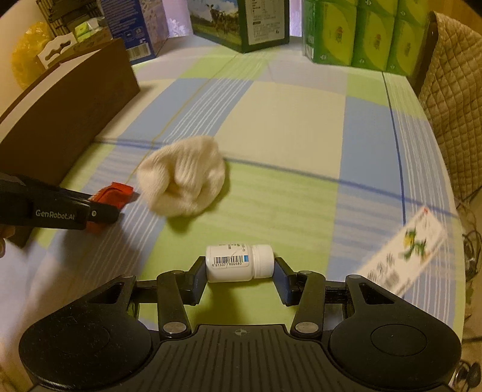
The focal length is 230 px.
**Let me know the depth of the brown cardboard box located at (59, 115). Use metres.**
roughly 0.215 m

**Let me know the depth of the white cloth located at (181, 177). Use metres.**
roughly 0.177 m

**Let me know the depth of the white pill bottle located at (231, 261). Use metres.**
roughly 0.133 m

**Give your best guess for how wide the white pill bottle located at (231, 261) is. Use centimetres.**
roughly 2.3 cm

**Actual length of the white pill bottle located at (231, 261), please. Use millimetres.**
roughly 41 mm

